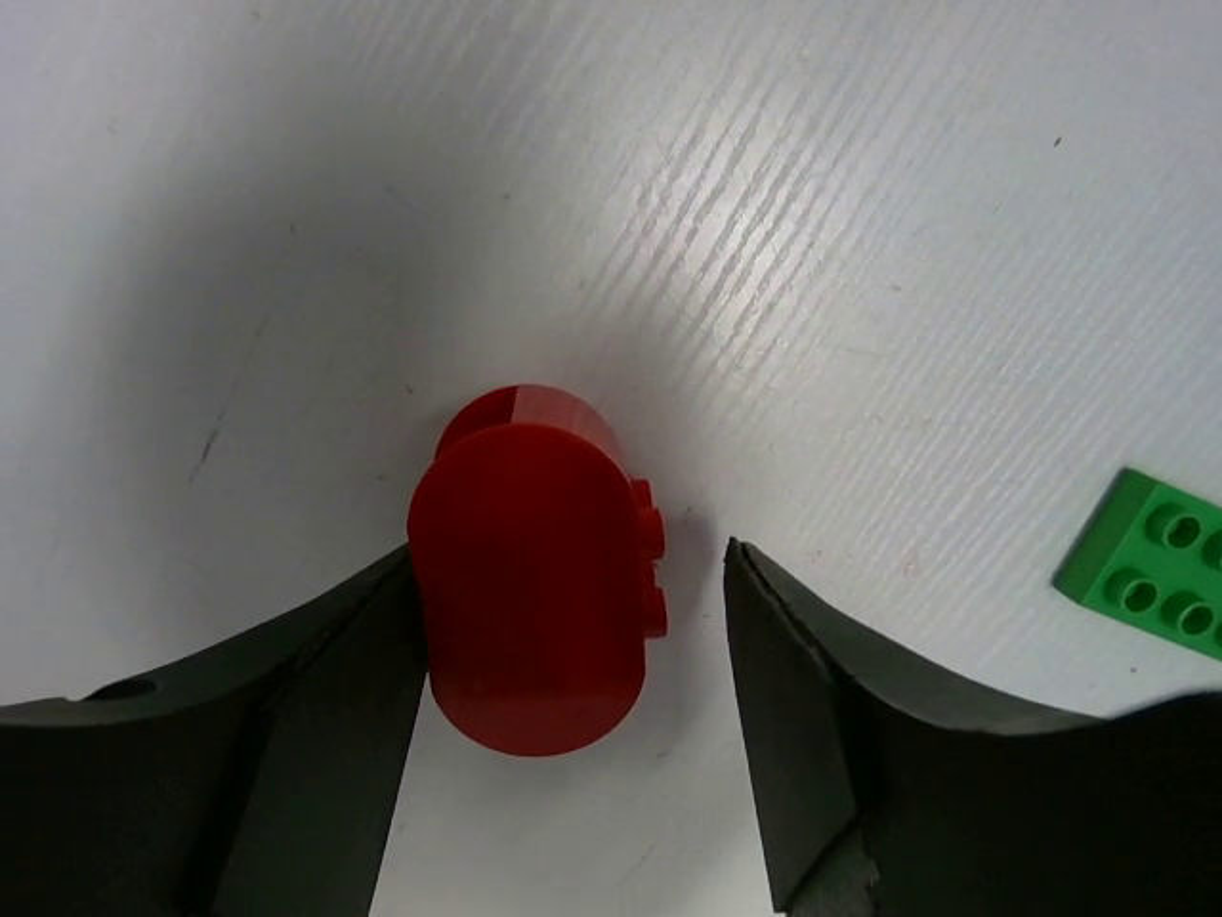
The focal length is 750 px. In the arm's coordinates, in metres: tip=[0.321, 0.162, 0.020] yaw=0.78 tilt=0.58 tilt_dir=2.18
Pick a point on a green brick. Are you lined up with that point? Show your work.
Green brick: at (1142, 564)
Spot straight below the gripper: (579, 553)
Gap right in the image ≈ 0.123 m
Gap up in the image ≈ -0.006 m
Image right, in the arm's axes = (cos(yaw), sin(yaw)) = (cos(0.78), sin(0.78)) = (0.711, 0.703)
Image up, in the arm's axes = (-sin(yaw), cos(yaw)) = (-0.703, 0.711)
Move = gap right · image right + gap up · image up = 0.123 · (0.711, 0.703) + (-0.006) · (-0.703, 0.711) = (0.092, 0.082) m
Target = tip + move = (0.321, 0.162) + (0.092, 0.082) = (0.413, 0.244) m
Distance to move = √(0.092² + 0.082²) = 0.123 m
Lined up (within 0.02 m)? 0.123 ≥ 0.02, so no
